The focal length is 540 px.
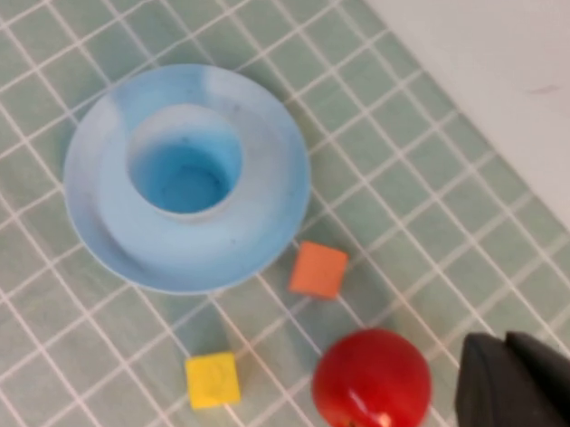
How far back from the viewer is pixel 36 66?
471 mm

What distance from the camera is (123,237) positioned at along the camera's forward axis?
0.44 metres

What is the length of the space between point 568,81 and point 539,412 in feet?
1.19

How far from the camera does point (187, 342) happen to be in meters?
0.43

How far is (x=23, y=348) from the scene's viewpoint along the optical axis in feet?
1.35

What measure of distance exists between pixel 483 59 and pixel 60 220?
36.5 centimetres

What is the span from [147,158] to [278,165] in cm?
11.5

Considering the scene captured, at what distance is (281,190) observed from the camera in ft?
1.53

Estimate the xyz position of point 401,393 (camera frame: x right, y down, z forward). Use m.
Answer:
(0.077, 0.120, 0.365)

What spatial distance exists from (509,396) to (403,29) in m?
0.47

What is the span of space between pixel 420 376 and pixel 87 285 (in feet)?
0.85

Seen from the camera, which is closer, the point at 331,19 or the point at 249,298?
the point at 249,298

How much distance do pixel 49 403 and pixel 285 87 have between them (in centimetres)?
32.3

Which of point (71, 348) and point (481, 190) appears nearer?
point (71, 348)

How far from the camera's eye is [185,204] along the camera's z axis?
1.475ft

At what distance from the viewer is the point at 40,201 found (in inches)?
17.39

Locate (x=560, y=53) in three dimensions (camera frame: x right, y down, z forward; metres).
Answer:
(0.186, -0.108, 0.377)

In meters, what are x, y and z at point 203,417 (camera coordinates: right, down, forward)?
(-0.062, 0.156, 0.415)

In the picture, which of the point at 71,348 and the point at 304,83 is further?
the point at 304,83

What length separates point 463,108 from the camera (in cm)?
50.2

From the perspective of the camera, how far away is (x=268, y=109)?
0.48 meters
